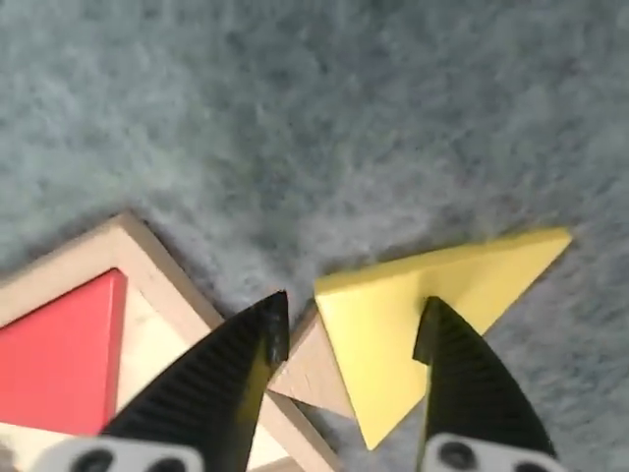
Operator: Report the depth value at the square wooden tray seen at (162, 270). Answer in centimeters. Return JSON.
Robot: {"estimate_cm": 11.0}
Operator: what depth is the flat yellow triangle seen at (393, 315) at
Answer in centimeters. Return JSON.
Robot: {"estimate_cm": 12.3}
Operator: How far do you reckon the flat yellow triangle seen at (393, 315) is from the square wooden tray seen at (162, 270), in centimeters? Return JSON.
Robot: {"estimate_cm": 6.2}
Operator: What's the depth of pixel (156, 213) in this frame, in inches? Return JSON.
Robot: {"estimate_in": 4.3}
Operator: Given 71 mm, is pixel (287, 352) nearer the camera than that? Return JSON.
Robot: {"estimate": false}
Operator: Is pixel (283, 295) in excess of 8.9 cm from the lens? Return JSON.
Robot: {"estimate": true}
